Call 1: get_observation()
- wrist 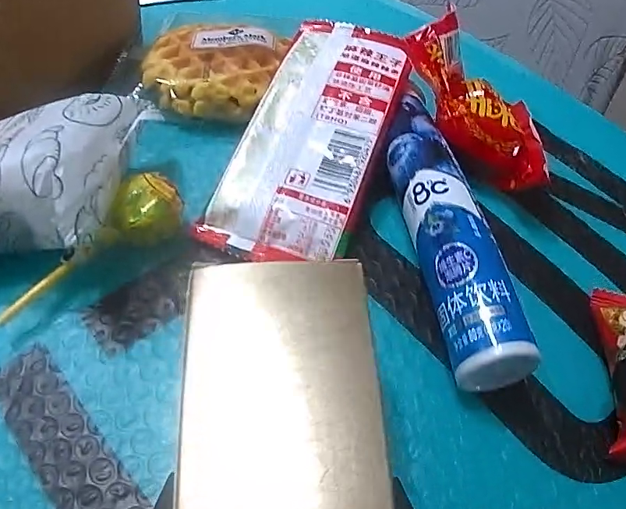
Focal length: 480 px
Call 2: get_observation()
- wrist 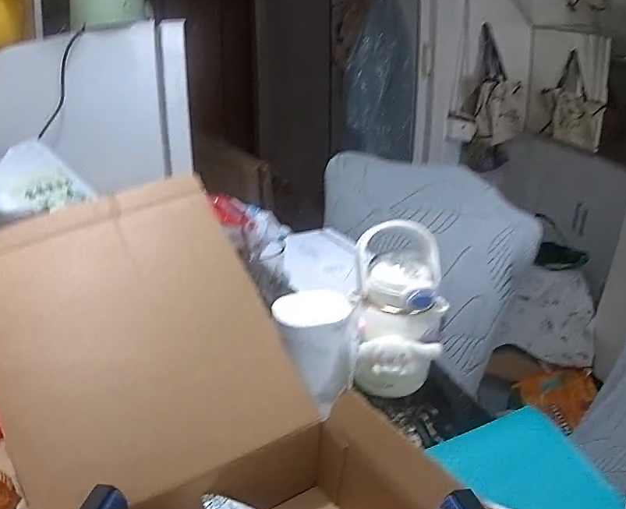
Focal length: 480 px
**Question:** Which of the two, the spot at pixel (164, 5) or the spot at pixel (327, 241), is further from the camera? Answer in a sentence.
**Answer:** The farther one is the spot at pixel (164, 5).

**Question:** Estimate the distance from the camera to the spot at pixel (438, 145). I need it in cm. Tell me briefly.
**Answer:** Close to 192.0 centimeters.

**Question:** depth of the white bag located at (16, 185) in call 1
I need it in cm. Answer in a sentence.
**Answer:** Its depth is about 13.6 centimeters.

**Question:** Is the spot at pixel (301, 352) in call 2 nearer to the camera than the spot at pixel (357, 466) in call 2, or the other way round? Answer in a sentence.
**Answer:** The spot at pixel (357, 466) in call 2 is closer.

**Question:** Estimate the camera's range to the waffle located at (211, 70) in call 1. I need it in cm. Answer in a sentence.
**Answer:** It's 22.2 centimeters away.

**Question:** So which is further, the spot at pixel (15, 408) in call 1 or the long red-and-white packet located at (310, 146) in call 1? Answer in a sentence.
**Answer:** The long red-and-white packet located at (310, 146) in call 1 is the farther one.

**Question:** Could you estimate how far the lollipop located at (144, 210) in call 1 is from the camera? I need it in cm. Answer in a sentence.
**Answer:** I'd say 16.6 centimeters.

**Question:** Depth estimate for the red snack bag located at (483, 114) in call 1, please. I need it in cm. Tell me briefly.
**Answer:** About 20.9 centimeters.

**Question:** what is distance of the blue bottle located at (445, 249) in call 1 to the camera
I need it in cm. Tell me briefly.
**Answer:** 16.0 centimeters.

